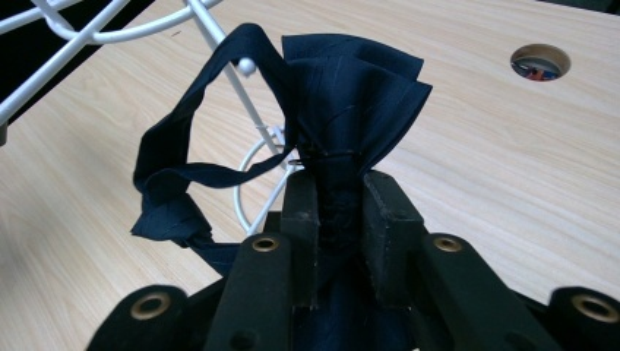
Point to a dark cloth bow. Answer in JSON. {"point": [344, 103]}
